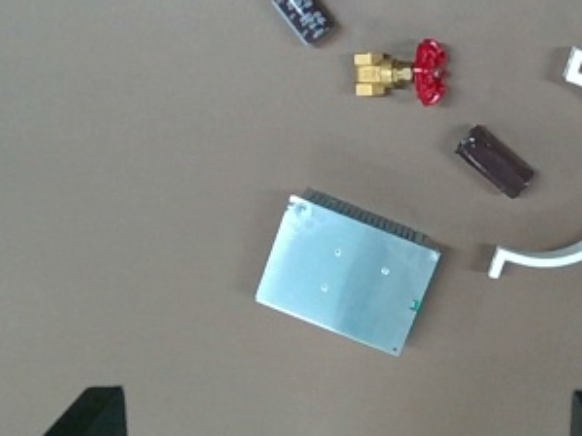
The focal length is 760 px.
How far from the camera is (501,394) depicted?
2.178 feet

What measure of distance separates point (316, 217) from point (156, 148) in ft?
0.520

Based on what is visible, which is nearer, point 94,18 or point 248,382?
point 94,18

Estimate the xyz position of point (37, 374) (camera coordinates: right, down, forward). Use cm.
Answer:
(-23.3, 14.4, 75.8)

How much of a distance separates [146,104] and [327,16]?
0.180 m

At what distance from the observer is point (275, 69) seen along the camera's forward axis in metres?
0.632

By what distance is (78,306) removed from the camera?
0.731 m

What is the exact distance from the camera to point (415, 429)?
2.265 feet

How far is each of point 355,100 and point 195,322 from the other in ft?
0.820

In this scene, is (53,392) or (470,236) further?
(53,392)

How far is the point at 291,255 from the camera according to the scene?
63.4 centimetres

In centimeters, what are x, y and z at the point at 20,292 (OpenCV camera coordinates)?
(-24.5, 6.6, 74.0)

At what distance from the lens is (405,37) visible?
0.602 m

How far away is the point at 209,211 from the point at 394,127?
0.179 metres

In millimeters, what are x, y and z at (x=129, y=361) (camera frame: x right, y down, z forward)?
(-145, 129, 734)

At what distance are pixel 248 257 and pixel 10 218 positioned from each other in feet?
0.723

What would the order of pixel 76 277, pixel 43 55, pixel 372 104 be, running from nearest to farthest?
pixel 372 104
pixel 43 55
pixel 76 277

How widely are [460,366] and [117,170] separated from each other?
1.139ft

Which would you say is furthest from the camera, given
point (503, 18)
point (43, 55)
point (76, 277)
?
point (76, 277)

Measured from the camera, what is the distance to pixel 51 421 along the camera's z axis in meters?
0.769

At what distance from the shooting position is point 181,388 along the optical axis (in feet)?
2.394

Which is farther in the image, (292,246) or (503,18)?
(292,246)

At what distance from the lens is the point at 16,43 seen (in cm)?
67.7
